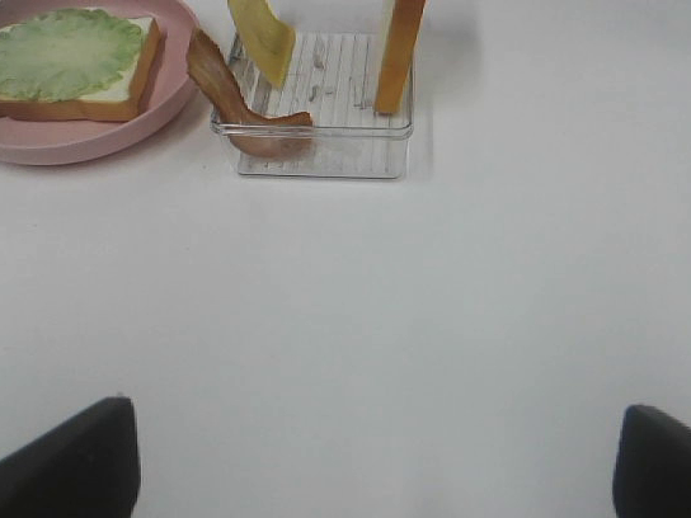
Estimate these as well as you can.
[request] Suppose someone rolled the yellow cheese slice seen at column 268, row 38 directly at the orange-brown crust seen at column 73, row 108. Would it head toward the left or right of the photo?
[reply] Left
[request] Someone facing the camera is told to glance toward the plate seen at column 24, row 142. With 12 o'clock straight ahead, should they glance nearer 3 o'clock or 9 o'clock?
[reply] 3 o'clock
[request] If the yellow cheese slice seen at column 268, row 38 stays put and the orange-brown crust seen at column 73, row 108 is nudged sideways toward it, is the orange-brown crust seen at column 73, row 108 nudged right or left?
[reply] Right
